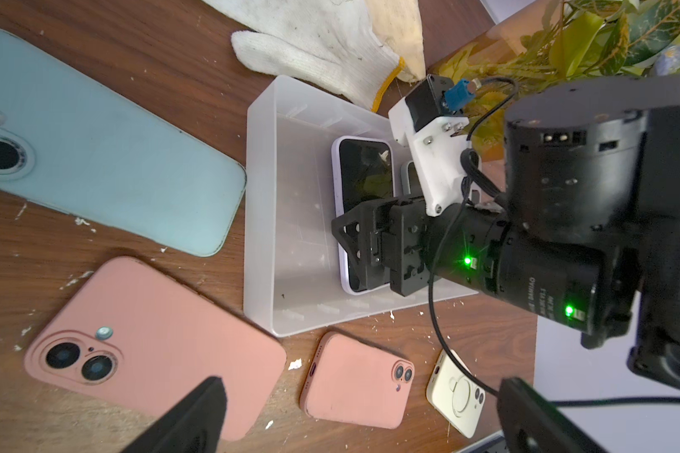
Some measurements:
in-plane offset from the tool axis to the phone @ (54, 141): 17.6 cm to the left, then 5.1 cm up
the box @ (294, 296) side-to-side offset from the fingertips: 5.9 cm to the left
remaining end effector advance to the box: 14.2 cm
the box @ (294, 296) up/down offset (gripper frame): 9.5 cm down
